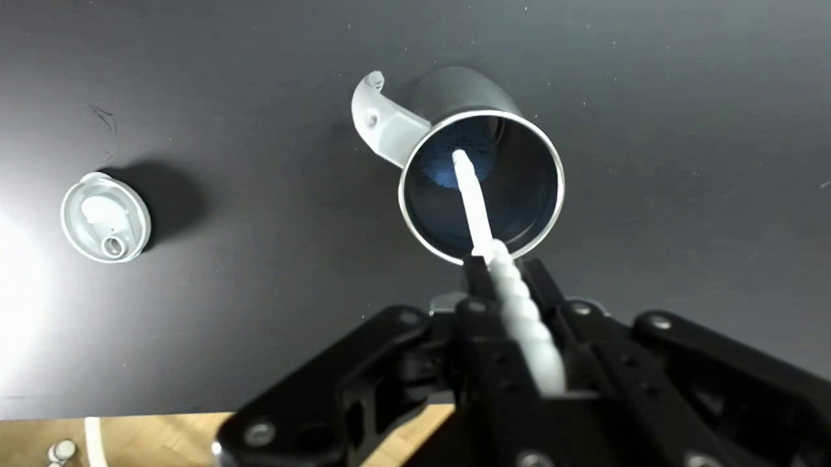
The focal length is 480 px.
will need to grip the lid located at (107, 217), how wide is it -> Around 94 mm.
